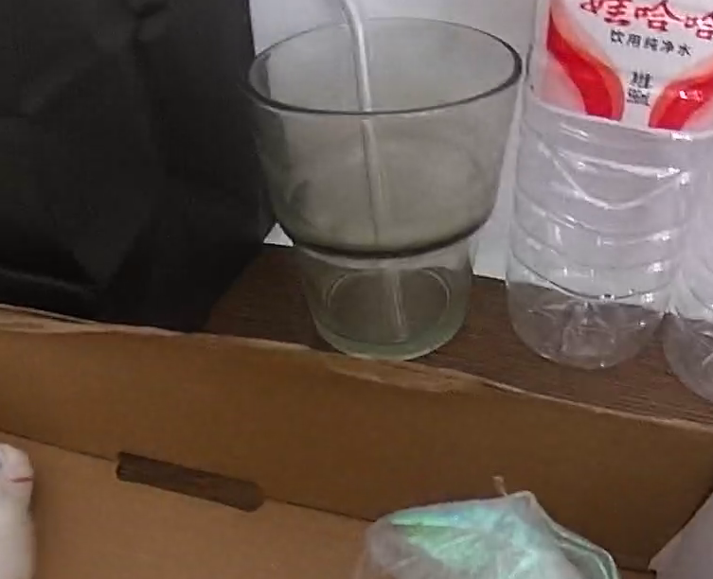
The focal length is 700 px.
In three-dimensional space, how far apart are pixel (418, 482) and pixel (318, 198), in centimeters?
Approximately 9.1 centimeters.
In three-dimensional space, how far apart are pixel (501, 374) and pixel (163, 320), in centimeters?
Approximately 12.7 centimeters.
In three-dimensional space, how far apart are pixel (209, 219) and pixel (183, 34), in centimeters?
Approximately 7.6 centimeters.
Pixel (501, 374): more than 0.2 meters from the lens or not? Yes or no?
yes
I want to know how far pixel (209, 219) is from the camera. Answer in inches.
Maybe 10.7 inches.
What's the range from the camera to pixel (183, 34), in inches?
Roughly 8.9 inches.
